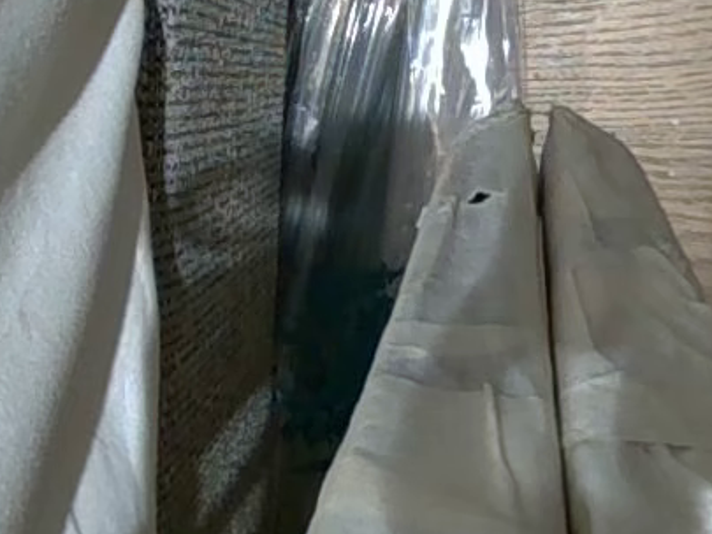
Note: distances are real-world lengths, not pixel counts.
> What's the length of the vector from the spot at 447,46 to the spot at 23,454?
Best guess: 38.8 cm.
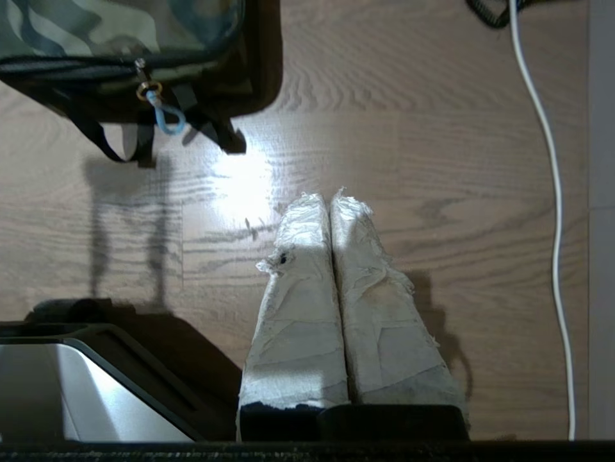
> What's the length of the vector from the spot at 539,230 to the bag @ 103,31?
Best guess: 62.3 cm.
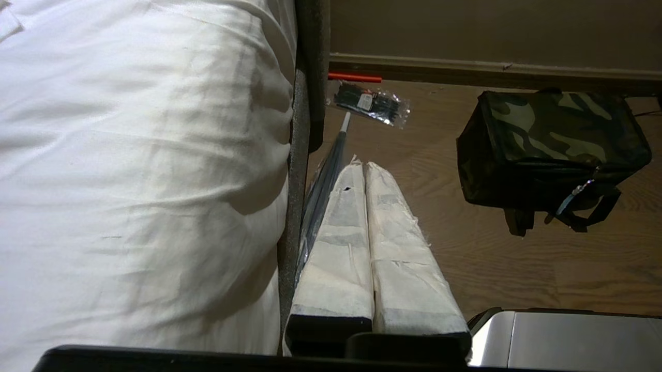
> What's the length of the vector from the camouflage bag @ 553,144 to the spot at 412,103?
Best guess: 37.5 cm.
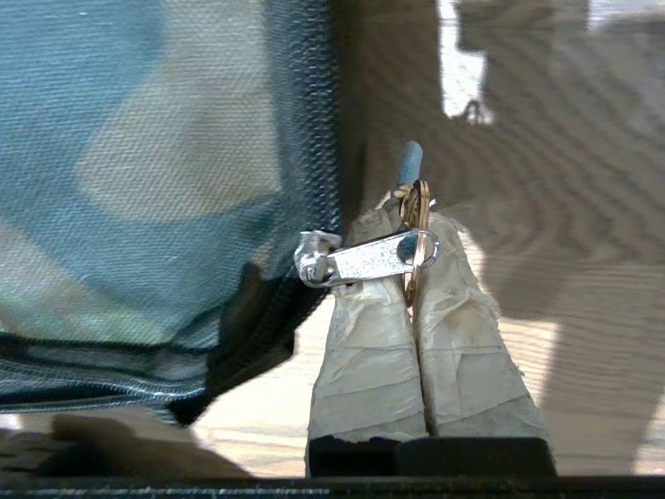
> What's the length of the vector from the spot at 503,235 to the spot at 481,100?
Best guess: 8.8 cm.
